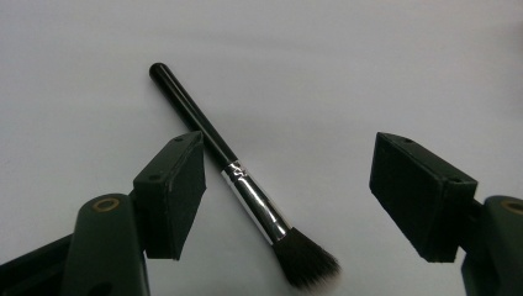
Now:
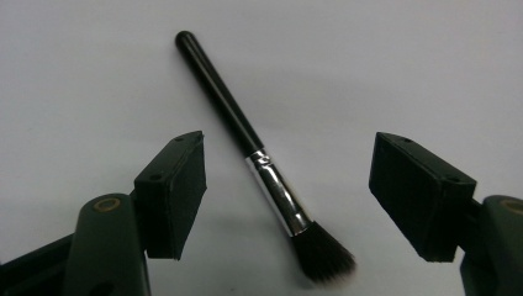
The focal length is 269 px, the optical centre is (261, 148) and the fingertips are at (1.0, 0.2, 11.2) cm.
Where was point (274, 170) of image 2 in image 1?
[249, 181]
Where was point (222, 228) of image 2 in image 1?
[203, 244]
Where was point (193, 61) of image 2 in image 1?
[167, 89]
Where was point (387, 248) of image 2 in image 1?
[371, 250]
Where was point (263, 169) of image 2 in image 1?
[238, 180]
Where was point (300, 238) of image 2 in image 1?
[280, 245]
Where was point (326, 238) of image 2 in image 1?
[306, 243]
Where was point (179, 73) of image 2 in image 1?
[155, 102]
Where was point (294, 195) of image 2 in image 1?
[271, 204]
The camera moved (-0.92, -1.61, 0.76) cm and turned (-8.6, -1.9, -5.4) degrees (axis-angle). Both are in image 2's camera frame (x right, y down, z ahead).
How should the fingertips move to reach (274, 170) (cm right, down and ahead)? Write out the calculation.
Same point in image 1: (249, 181)
Lens distortion: small
With the camera's turn undone = (249, 181) rotated by (8.6, 1.9, 5.4) degrees = (257, 140)
Shift in y = 140 - 170 = -30 px
Pixels from centre = 140 - 148 = -8 px
Depth = (focal length · move down - pixels from centre · move ahead) / shift = (269 · (-1.61) - (-8) · 0.76) / (-30) = (-433.09 - (-6.08)) / (-30) = -427.01 / (-30) = 14.2 cm
Right of the camera = (x - centre x) · depth / focal length = (274 - 261) · 14.2 / 269 = 0.7 cm
Down from the camera = (y - centre y) · depth / focal length = (170 - 148) · 14.2 / 269 = 1.2 cm
Offset = (right, down, depth) - fingertips = (0.7, 1.2, 14.2) - (1.0, 0.2, 11.2) = (-0.3, 1.0, 3.0) cm
Between the fingers? no
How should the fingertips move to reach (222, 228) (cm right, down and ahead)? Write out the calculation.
Same point in image 1: (203, 244)
Lens distortion: small
With the camera's turn undone = (203, 244) rotated by (8.6, 1.9, 5.4) degrees = (208, 195)
Shift in y = 195 - 228 = -33 px
Pixels from centre = 195 - 148 = 47 px
Depth = (focal length · move down - pixels from centre · move ahead) / shift = (269 · (-1.61) - 47 · 0.76) / (-33) = (-433.09 - 35.72) / (-33) = -468.81 / (-33) = 14.2 cm
Right of the camera = (x - centre x) · depth / focal length = (222 - 261) · 14.2 / 269 = -2.1 cm
Down from the camera = (y - centre y) · depth / focal length = (228 - 148) · 14.2 / 269 = 4.2 cm
Offset = (right, down, depth) - fingertips = (-2.1, 4.2, 14.2) - (1.0, 0.2, 11.2) = (-3.1, 4.0, 3.0) cm
Between the fingers? no
